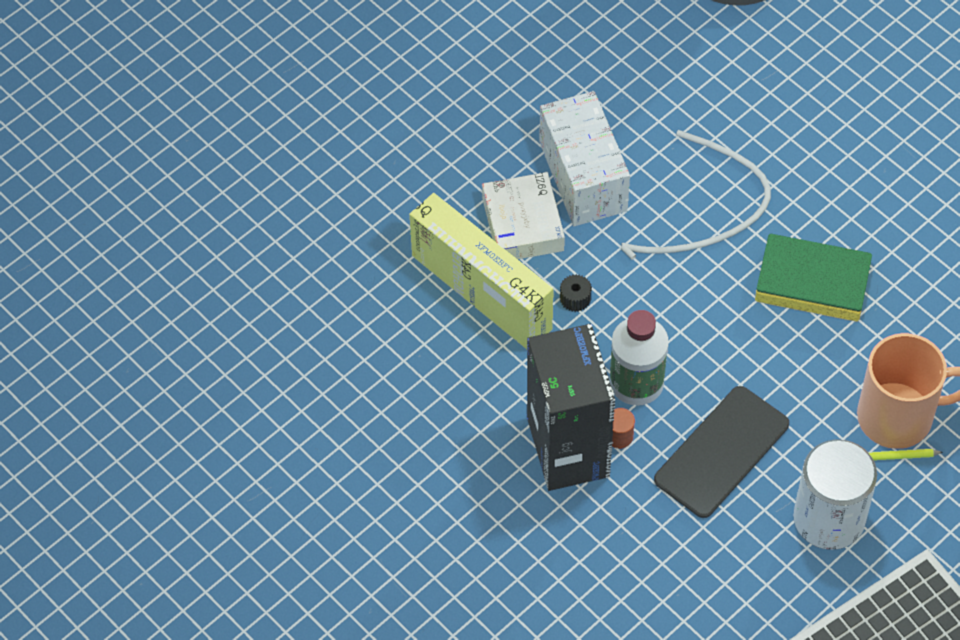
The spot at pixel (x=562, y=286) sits 9.2 ft from the camera.
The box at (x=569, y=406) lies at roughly 8.4 ft from the camera.
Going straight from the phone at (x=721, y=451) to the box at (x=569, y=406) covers 0.8 ft.
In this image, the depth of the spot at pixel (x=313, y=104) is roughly 9.7 ft.
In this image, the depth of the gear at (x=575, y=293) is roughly 9.1 ft.
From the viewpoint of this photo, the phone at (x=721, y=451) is 8.9 ft away.
